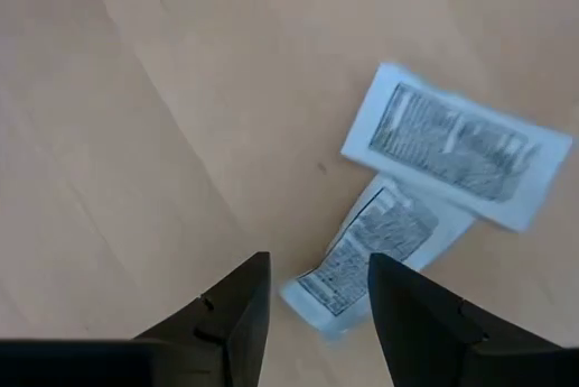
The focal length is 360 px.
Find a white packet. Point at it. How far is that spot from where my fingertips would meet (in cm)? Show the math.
Where the fingertips would meet: pixel (322, 269), depth ≈ 11.0 cm
White packet: pixel (483, 158), depth ≈ 11.4 cm
Ahead = object depth − fingertip depth = 11.4 − 11.0 = 0.4 cm
Right of the fingertips ≈ 5.1 cm
Down from the fingertips ≈ -3.4 cm
Distance = √(ahead² + right² + down²) = √(0.4² + 5.1² + (-3.4)²) = 6.1 cm
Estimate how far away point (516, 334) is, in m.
0.060
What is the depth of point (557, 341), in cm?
11.5
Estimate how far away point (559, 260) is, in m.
0.113
